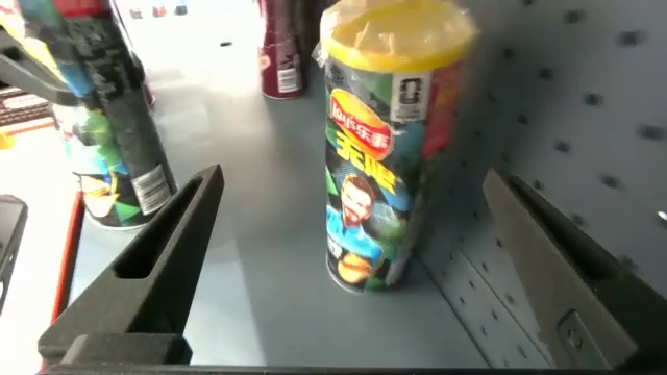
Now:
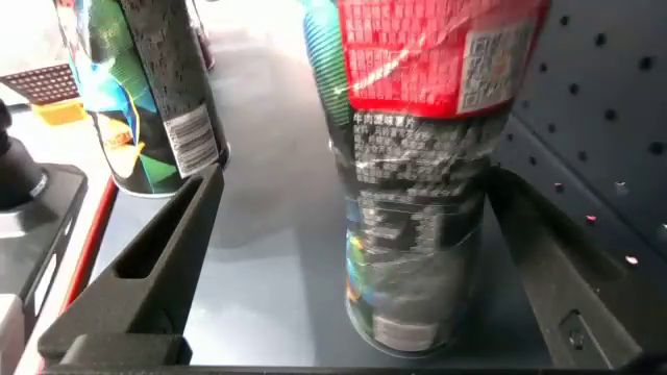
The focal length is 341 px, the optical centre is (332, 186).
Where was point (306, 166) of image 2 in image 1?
[241, 189]
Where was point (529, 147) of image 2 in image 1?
hidden
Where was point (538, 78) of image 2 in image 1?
hidden
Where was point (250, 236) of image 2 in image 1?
hidden
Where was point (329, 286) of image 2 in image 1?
[262, 276]
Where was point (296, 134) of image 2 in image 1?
[232, 164]
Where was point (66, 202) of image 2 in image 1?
[7, 230]
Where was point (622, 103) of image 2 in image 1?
hidden
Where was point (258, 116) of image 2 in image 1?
[199, 149]
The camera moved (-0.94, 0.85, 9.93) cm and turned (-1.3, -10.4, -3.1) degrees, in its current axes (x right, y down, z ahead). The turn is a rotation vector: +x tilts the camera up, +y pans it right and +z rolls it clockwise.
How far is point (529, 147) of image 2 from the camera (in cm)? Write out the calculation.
In image 1: hidden, so can't triangulate
Depth: about 22.8 cm
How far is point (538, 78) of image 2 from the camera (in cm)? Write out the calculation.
In image 1: hidden, so can't triangulate
Depth: about 21.3 cm
